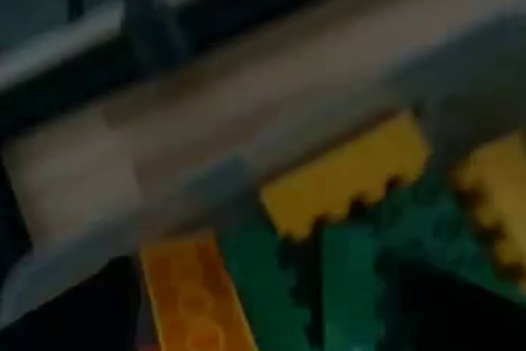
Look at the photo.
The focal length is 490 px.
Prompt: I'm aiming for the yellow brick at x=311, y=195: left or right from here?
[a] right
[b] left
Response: a

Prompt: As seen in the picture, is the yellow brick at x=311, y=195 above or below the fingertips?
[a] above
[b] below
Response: a

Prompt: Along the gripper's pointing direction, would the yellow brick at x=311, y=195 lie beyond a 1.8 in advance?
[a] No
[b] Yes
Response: b

